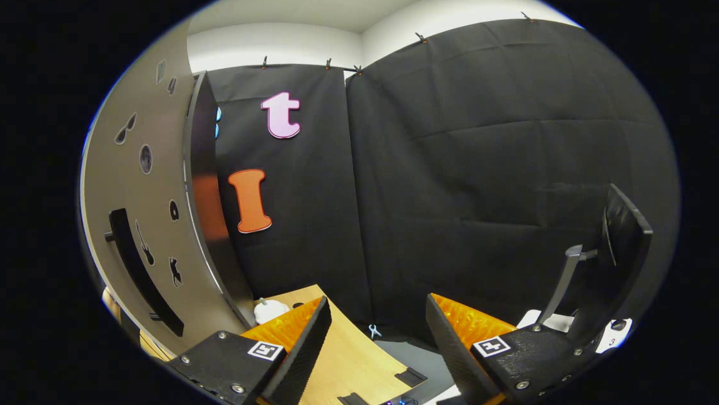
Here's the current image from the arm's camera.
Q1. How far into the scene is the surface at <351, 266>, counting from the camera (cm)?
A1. 116.6 centimetres

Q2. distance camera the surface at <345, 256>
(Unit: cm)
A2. 114.2 centimetres

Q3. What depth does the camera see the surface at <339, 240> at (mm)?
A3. 1118 millimetres

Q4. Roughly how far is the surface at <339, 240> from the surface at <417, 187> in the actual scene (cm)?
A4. 56.2 centimetres

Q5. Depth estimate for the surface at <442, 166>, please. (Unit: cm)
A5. 69.3 centimetres

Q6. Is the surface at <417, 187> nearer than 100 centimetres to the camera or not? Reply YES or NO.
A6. YES

